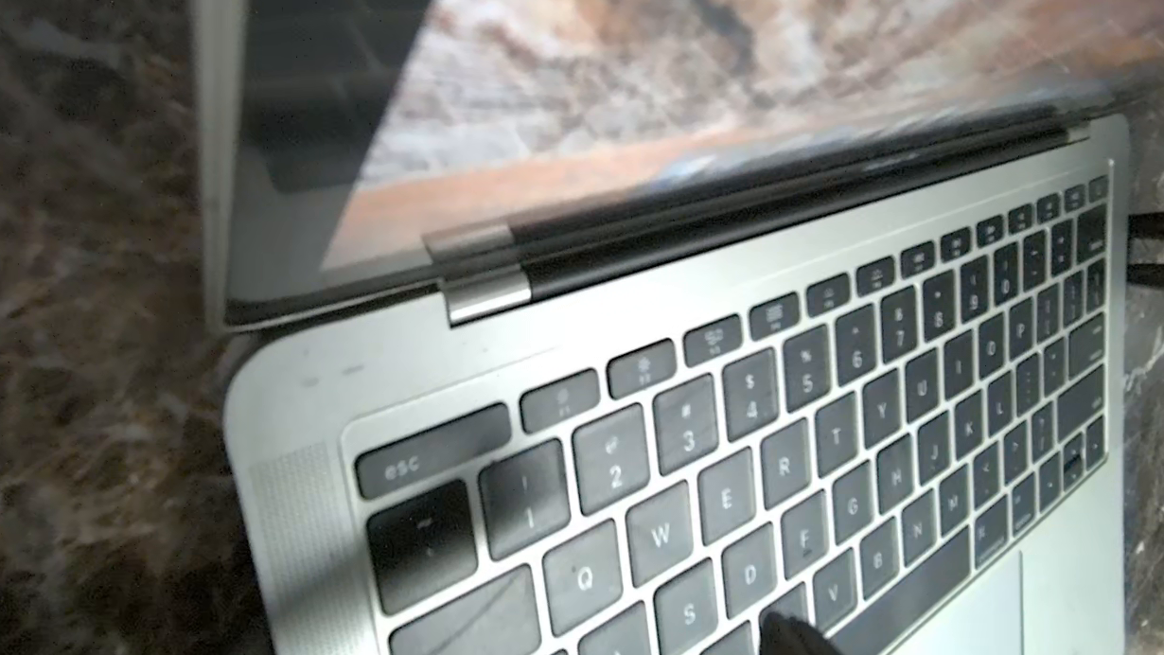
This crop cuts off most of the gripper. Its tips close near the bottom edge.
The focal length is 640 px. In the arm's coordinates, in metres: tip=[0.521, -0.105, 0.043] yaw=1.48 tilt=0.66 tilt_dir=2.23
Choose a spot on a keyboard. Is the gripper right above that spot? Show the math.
Keyboard: at (809, 456)
Spot straight below the gripper: (485, 612)
Gap right in the image: about 0.086 m
Gap up in the image: about 0.011 m
Image right, in the arm's axes = (cos(yaw), sin(yaw)) = (cos(1.48), sin(1.48)) = (0.091, 0.996)
Image up, in the arm's axes = (-sin(yaw), cos(yaw)) = (-0.996, 0.091)
Move = gap right * image right + gap up * image up = 0.086 * (0.091, 0.996) + 0.011 * (-0.996, 0.091) = (-0.003, 0.087) m
Target = tip + move = (0.521, -0.105) + (-0.003, 0.087) = (0.518, -0.018) m
Length of the move = sqrt((-0.003)^2 + 0.087^2) = 0.087 m
Lined up (within 0.02 m)? 0.087 >= 0.02, so no
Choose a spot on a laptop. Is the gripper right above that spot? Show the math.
Laptop: at (670, 369)
Spot straight below the gripper: (485, 612)
Gap right in the image: about 0.042 m
Gap up in the image: about 0.034 m
Image right, in the arm's axes = (cos(yaw), sin(yaw)) = (cos(1.48), sin(1.48)) = (0.091, 0.996)
Image up, in the arm's axes = (-sin(yaw), cos(yaw)) = (-0.996, 0.091)
Move = gap right * image right + gap up * image up = 0.042 * (0.091, 0.996) + 0.034 * (-0.996, 0.091) = (-0.030, 0.045) m
Target = tip + move = (0.521, -0.105) + (-0.030, 0.045) = (0.491, -0.060) m
Length of the move = sqrt((-0.030)^2 + 0.045^2) = 0.054 m
Lined up (within 0.02 m)? 0.054 >= 0.02, so no
